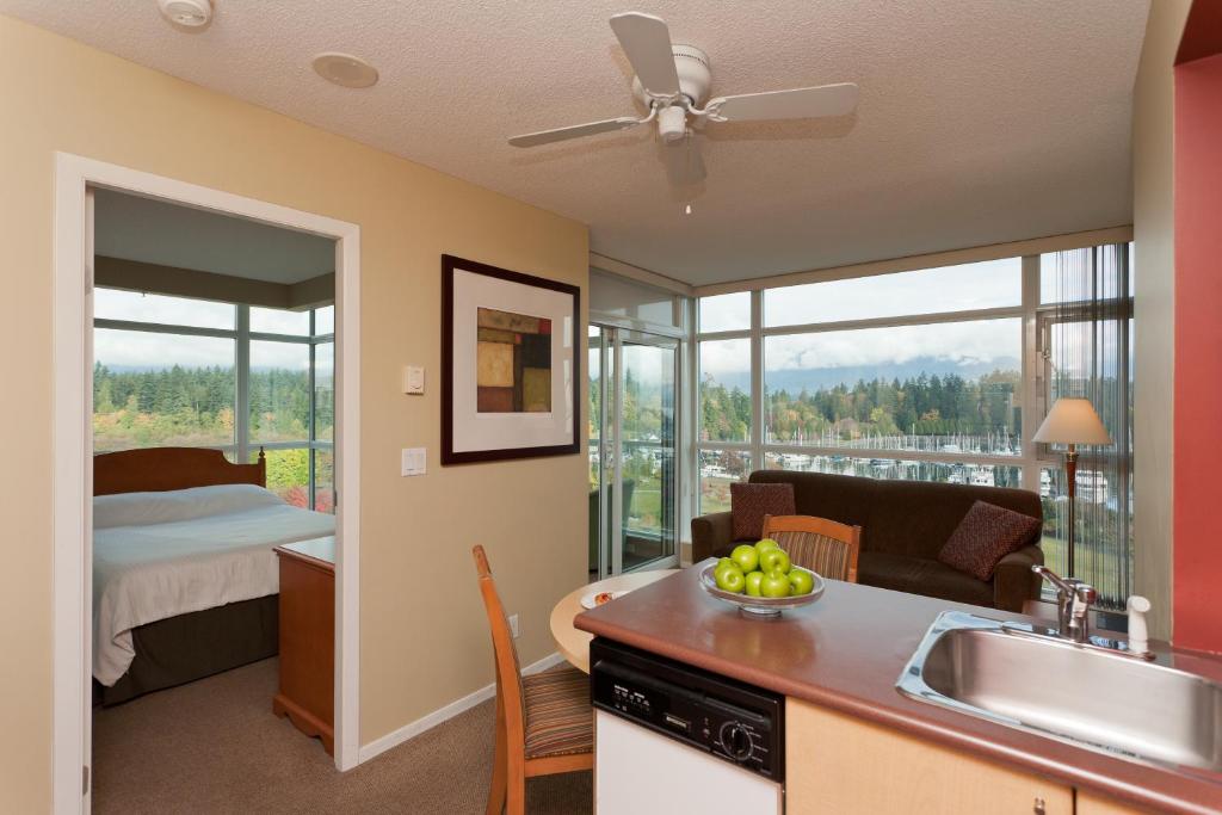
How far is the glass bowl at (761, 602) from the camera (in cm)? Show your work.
Endpoints: (698, 583), (825, 589)
Physical span ≈ 31.3 cm
Span in pixels = sqrt((825 - 698)^2 + (589 - 583)^2) = 127 px
Focal length ≈ 620 px
Distance = focal length * physical span / span in pixels = 620 * 31.3 / 127 = 152.8 cm
